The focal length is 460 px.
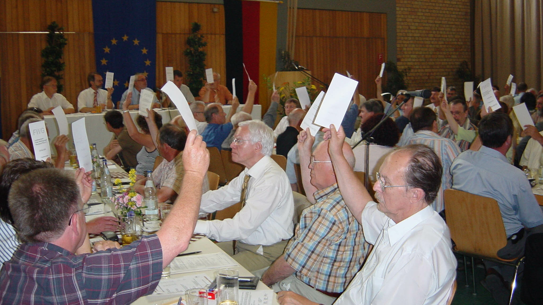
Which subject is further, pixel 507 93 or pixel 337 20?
pixel 337 20

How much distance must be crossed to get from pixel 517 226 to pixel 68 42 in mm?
8708

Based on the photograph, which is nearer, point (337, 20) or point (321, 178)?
point (321, 178)

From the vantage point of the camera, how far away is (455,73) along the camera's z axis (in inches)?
545

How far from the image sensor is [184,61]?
1027 cm

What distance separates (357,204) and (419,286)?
2.12 feet

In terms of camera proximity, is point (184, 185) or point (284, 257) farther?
point (284, 257)

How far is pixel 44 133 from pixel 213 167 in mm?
2829

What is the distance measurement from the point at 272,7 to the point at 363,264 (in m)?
9.83

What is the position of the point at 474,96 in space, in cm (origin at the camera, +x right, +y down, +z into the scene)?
(348, -95, 784)

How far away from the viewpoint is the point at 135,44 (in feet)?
31.5

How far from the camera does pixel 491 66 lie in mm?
13312

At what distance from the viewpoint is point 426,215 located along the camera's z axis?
1.71 meters

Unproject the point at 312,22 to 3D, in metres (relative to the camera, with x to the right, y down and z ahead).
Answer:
(1.07, -3.39, 11.93)

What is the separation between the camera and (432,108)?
7.73 meters

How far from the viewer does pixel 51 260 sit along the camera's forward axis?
135 centimetres

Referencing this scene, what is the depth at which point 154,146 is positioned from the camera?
4.78m

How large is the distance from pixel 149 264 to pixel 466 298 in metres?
2.83

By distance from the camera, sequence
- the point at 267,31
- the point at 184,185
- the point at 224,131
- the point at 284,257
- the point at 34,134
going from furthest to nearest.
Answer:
the point at 267,31
the point at 224,131
the point at 34,134
the point at 284,257
the point at 184,185

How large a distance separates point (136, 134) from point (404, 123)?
355 cm

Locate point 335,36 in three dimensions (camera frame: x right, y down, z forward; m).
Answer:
(1.74, -3.14, 12.38)

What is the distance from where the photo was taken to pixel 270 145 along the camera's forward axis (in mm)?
3014

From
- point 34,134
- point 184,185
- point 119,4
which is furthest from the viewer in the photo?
point 119,4
